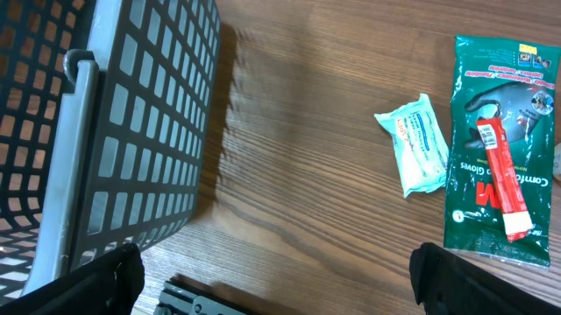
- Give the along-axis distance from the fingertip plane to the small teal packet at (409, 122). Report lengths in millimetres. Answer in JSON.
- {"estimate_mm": 275}
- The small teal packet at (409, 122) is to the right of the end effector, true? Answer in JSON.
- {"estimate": true}
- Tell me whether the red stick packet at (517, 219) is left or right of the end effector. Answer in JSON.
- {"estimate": "right"}
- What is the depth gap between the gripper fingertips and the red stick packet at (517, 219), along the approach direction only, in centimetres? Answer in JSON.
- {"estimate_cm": 20.7}
